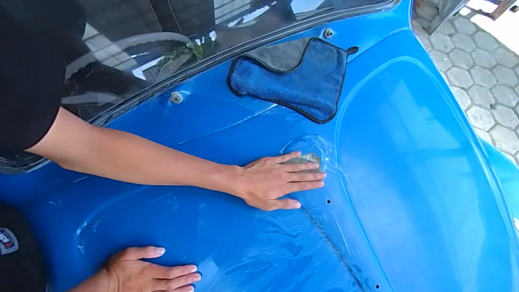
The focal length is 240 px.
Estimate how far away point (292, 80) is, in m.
0.537
